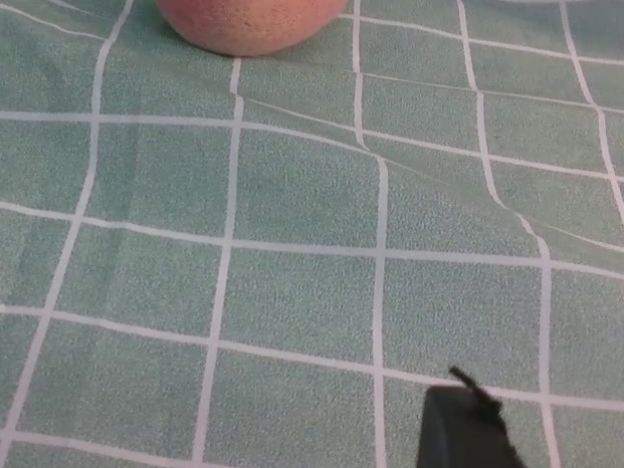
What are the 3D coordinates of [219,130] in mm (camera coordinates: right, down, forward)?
(-29, -33, 282)

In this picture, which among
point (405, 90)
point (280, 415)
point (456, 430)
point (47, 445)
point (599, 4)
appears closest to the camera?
point (456, 430)

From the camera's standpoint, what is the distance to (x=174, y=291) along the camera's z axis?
0.252 metres

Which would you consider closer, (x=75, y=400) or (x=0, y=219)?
(x=75, y=400)

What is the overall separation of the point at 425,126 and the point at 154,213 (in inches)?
4.54

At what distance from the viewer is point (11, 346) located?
0.227 m

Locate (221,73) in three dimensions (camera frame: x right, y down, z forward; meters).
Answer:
(-0.032, -0.058, 0.323)

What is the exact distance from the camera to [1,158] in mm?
271

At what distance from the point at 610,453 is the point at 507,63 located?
17.9 cm

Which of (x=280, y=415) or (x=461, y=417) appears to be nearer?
(x=461, y=417)

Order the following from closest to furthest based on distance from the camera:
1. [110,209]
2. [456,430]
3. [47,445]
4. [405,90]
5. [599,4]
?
[456,430], [47,445], [110,209], [405,90], [599,4]

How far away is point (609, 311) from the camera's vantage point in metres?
0.271

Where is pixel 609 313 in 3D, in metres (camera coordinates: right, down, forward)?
(0.084, 0.023, 0.271)

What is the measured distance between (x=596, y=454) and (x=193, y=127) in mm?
148

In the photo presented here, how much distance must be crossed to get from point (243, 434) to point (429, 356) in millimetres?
62

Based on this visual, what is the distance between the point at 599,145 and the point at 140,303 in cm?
19.4

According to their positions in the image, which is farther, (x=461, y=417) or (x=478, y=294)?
(x=478, y=294)

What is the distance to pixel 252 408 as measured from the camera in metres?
0.234

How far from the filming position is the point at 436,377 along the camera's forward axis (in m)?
0.257

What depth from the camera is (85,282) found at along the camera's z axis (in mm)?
247

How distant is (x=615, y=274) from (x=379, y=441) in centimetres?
9.0

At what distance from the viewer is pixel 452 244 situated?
277 millimetres

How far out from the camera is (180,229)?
0.269 meters
